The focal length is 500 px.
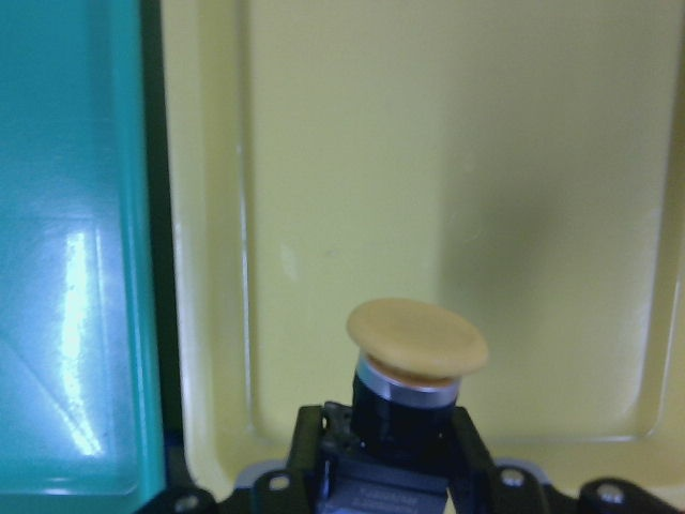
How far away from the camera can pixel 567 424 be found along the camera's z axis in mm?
261

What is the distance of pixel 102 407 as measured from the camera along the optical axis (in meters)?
0.257

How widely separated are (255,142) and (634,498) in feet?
0.639

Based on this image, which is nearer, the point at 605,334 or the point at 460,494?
the point at 460,494

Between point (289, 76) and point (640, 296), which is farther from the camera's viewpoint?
point (640, 296)

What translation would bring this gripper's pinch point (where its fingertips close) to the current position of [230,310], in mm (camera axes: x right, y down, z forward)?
(-64, -33, 69)

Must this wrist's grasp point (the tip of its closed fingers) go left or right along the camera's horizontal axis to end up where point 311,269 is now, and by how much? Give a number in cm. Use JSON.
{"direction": "left", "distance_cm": 2.8}

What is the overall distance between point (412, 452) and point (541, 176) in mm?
157

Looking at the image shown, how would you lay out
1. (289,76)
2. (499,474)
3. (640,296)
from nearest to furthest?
(499,474) < (289,76) < (640,296)

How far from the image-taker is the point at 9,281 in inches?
9.59

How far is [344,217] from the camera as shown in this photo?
9.47 inches

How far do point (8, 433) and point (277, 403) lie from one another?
0.469 feet

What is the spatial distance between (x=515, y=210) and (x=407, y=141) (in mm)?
62

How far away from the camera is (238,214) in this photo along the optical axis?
22.9 centimetres

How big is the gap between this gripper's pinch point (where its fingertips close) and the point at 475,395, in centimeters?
11.3

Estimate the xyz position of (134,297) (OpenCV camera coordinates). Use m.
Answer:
(-0.094, 0.018, 0.222)

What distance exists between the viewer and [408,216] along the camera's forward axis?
24.0 centimetres

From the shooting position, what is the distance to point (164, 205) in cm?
22.7

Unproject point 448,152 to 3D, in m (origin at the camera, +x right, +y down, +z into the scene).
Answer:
(0.049, -0.049, 0.235)

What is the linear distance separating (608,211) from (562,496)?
168 millimetres

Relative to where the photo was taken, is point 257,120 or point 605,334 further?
point 605,334

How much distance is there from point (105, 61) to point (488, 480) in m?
0.229

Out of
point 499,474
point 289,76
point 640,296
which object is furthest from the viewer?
point 640,296

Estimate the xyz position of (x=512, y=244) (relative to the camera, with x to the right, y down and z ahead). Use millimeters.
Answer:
(81, -6, 242)

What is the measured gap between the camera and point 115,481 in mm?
264

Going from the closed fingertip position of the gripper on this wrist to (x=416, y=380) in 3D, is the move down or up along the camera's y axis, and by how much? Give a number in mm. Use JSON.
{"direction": "up", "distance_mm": 25}

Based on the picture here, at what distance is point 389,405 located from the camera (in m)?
0.133
